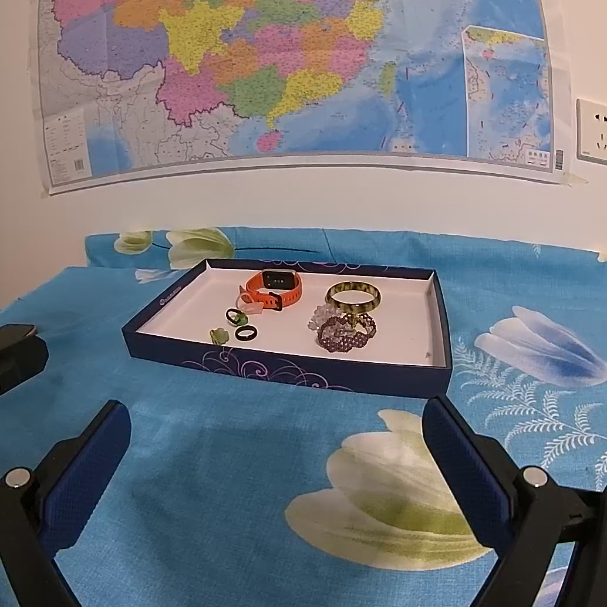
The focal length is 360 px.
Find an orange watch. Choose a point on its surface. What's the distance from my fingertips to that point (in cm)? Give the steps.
Where the fingertips would meet: pixel (277, 401), depth ≈ 12.9 cm
Orange watch: pixel (287, 281), depth ≈ 43.5 cm
Ahead = object depth − fingertip depth = 43.5 − 12.9 = 30.6 cm
Right of the fingertips ≈ 1.5 cm
Down from the fingertips ≈ -6.2 cm
Total distance = √(ahead² + right² + down²) = √(30.6² + 1.5² + (-6.2)²) = 31.3 cm
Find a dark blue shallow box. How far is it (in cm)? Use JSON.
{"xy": [411, 294], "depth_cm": 40.3}
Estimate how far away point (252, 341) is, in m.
0.351
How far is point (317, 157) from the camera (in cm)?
47.1
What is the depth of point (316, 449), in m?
0.228
